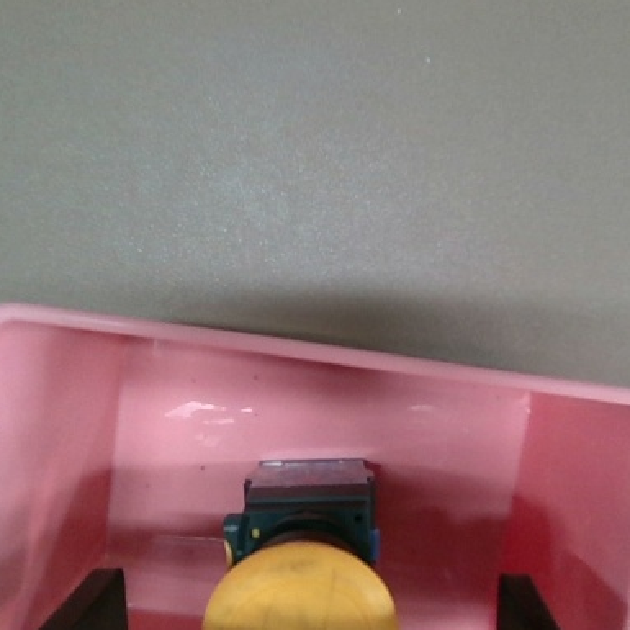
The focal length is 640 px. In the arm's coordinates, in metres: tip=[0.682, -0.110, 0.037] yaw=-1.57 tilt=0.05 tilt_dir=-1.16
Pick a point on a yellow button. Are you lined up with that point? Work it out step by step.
Yellow button: pixel (298, 625)
Spot straight below the gripper: (317, 589)
Offset right in the image ≈ -0.003 m
Offset up in the image ≈ 0.013 m, after correcting for the viewing angle (in raw pixels, the point is below the landing spot)
Image right, in the arm's axes = (cos(yaw), sin(yaw)) = (cos(-1.57), sin(-1.57)) = (0.001, -1.000)
Image up, in the arm's axes = (-sin(yaw), cos(yaw)) = (1.000, 0.001)
Move = offset right × image right + offset up × image up = -0.003 × (0.001, -1.000) + 0.013 × (1.000, 0.001) = (0.013, 0.003) m
Target = tip + move = (0.682, -0.110) + (0.013, 0.003) = (0.695, -0.107) m
Distance to move = √(0.013² + 0.003²) = 0.013 m
Lined up (within 0.02 m)? 0.013 < 0.02, so yes
